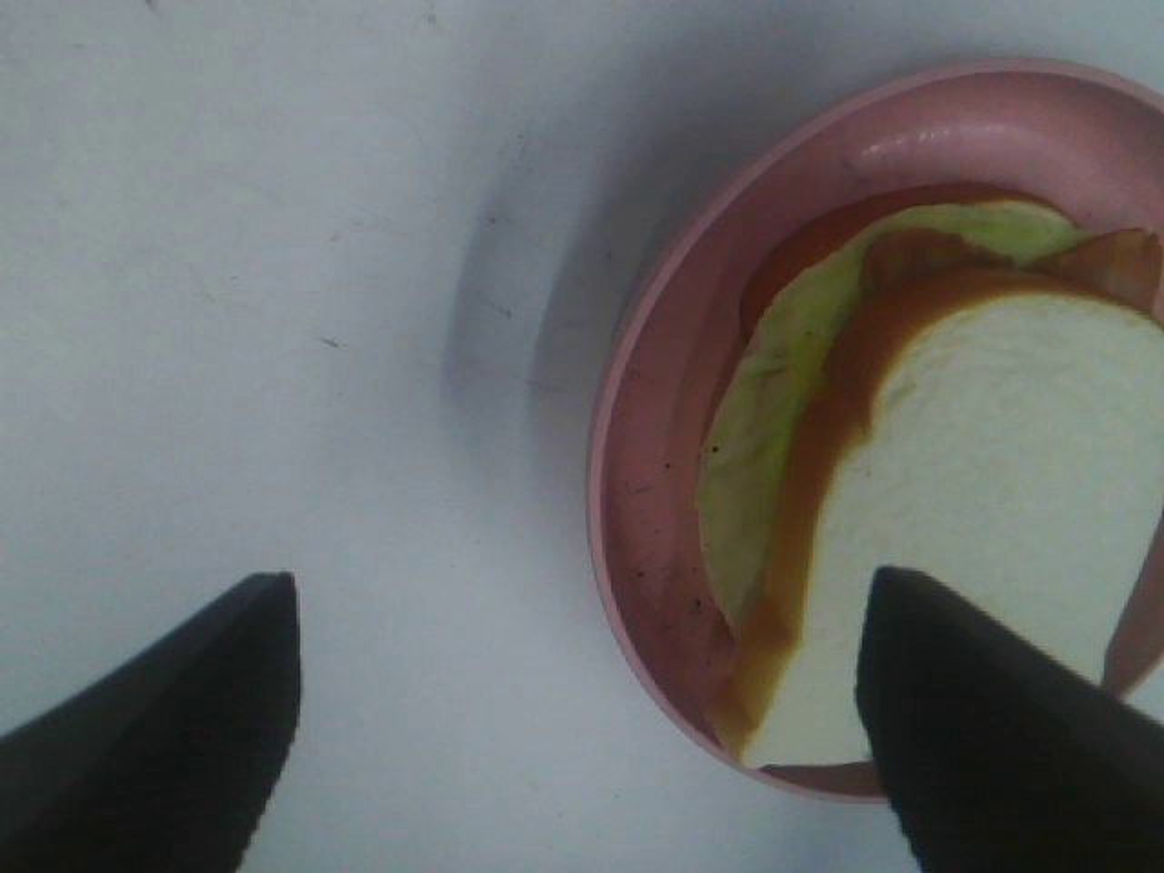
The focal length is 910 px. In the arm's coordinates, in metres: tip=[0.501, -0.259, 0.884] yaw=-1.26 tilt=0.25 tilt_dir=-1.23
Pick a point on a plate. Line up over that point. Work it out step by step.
Plate: pixel (1061, 131)
Spot straight below the gripper: (453, 356)
Offset right in the image ≈ 0.158 m
Offset up in the image ≈ 0.055 m
Image right, in the arm's axes = (cos(yaw), sin(yaw)) = (cos(-1.26), sin(-1.26)) = (0.306, -0.952)
Image up, in the arm's axes = (-sin(yaw), cos(yaw)) = (0.952, 0.306)
Move = offset right * image right + offset up * image up = 0.158 * (0.306, -0.952) + 0.055 * (0.952, 0.306) = (0.101, -0.134) m
Target = tip + move = (0.501, -0.259) + (0.101, -0.134) = (0.602, -0.393) m
Distance to move = sqrt(0.101^2 + (-0.134)^2) = 0.168 m
Lined up to begin with (within 0.02 m)? 0.168 >= 0.02, so no
